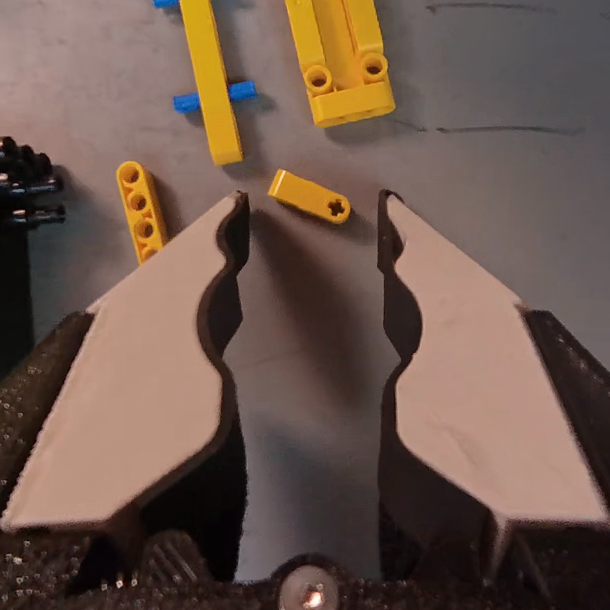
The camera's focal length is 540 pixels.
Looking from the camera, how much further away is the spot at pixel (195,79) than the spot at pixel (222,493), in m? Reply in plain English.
Along the depth axis, the spot at pixel (195,79) lies beyond the spot at pixel (222,493) by 0.079 metres.

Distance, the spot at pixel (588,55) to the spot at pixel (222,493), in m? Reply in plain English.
The spot at pixel (222,493) lies at a distance from the spot at pixel (588,55) of about 0.155 metres.

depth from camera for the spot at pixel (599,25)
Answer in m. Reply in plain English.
The spot at pixel (599,25) lies at roughly 0.148 metres from the camera.

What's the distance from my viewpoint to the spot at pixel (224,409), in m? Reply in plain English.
Looking through the camera, the spot at pixel (224,409) is about 0.079 metres away.

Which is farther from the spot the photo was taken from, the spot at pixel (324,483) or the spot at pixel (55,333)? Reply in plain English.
Comparing how far the spot at pixel (324,483) and the spot at pixel (55,333) are from the camera, the farther is the spot at pixel (324,483).

